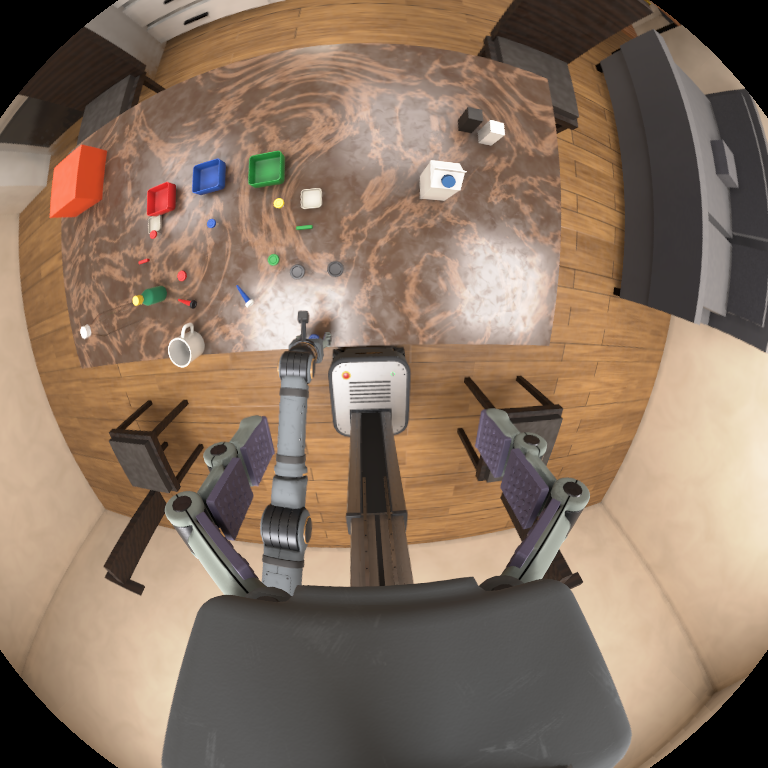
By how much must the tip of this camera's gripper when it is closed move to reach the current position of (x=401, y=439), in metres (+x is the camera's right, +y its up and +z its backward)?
(0.123, -0.350, -1.734)

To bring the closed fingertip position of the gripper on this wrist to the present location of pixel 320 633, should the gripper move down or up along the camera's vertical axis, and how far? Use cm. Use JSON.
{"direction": "down", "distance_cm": 1.7}

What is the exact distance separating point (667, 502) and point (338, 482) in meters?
3.165

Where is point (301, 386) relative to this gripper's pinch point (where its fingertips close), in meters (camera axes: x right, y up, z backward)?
(-0.154, 0.019, -0.387)

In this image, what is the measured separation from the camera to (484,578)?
200.4 centimetres

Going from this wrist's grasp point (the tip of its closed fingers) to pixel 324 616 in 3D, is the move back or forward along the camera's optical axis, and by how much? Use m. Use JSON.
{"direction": "back", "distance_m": 0.101}

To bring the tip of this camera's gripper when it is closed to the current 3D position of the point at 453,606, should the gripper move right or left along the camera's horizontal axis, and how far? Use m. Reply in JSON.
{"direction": "right", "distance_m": 0.017}

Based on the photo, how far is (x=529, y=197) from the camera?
0.631 m

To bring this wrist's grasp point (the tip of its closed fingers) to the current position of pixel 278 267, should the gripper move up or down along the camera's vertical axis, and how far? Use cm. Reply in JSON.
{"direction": "up", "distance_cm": 34.2}

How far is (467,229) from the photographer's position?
67.5 centimetres

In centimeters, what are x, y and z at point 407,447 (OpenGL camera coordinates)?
(16.2, -43.8, -190.4)

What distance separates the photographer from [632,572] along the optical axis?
1.595 m

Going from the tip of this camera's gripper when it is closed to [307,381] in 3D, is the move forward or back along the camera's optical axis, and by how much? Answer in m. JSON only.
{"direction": "forward", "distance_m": 0.403}

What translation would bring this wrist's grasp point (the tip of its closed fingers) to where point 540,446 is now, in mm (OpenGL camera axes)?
(69, -2, 36)

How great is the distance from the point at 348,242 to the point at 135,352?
847mm

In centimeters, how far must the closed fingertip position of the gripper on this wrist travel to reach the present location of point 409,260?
67.5

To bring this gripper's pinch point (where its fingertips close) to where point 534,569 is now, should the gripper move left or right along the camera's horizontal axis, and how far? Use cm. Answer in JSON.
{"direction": "right", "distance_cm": 4.6}

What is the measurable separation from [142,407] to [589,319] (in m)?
3.268

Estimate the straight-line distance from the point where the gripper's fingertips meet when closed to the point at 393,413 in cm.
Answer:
136.3

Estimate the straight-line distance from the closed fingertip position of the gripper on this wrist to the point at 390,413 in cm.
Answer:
135.2
